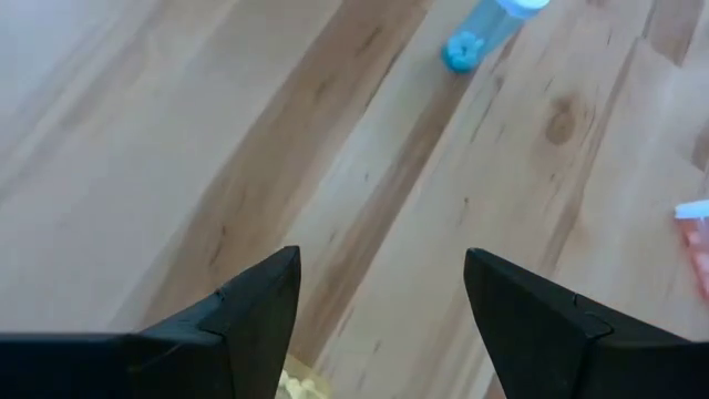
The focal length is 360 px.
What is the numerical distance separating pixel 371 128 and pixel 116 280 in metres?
0.138

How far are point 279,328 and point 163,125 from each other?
128 millimetres

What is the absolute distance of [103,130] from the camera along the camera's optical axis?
16.0cm

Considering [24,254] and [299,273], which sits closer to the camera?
[299,273]

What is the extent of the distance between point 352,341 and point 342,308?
1.6cm

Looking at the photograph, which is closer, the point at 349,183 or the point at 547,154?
the point at 349,183

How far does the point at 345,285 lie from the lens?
0.574 ft

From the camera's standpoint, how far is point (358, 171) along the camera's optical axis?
186mm

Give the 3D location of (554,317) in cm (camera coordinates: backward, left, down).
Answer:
(-6.8, -3.8, 2.2)

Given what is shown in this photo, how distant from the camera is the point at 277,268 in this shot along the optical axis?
87 millimetres

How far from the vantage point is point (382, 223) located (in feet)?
0.604

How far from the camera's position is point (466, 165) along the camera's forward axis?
201 millimetres

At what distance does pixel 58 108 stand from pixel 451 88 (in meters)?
0.195

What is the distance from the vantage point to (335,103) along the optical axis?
18.8cm

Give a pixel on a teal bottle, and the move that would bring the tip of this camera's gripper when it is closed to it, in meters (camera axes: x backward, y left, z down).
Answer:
[482,26], offset (-0.066, -0.052, -0.106)

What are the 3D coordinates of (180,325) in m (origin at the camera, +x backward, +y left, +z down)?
(-0.060, 0.030, 0.021)

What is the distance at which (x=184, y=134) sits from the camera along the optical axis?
168mm

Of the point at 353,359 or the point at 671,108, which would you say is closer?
the point at 353,359
